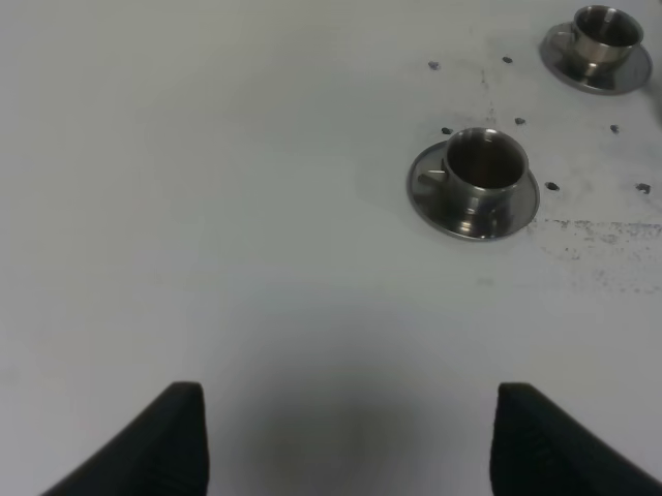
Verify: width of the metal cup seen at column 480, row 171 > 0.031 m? Yes.
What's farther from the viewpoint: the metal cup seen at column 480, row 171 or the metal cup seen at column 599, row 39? The metal cup seen at column 599, row 39.
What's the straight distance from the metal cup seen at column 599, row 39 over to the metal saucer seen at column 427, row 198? Approximately 0.22 m.
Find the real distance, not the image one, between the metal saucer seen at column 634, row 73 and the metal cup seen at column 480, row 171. Approximately 0.20 m.
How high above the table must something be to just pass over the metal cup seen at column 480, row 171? Approximately 0.04 m.
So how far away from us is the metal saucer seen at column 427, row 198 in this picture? Approximately 0.44 m.
